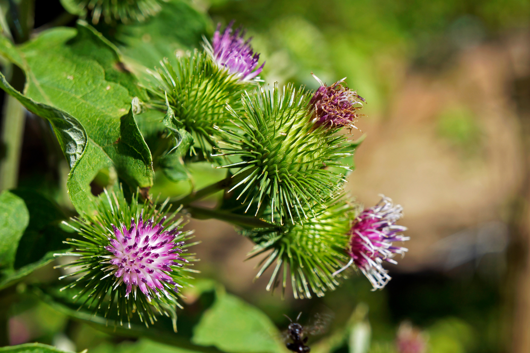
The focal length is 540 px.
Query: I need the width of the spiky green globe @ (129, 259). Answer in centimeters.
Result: ~3.3 cm
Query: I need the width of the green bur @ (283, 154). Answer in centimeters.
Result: ~3.1 cm
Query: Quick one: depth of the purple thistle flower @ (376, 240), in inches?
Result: ~5.5 in
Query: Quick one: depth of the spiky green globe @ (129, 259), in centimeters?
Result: ~11.4 cm
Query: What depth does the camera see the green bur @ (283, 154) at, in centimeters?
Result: ~12.5 cm
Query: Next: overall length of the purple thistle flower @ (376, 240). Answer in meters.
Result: ~0.024 m
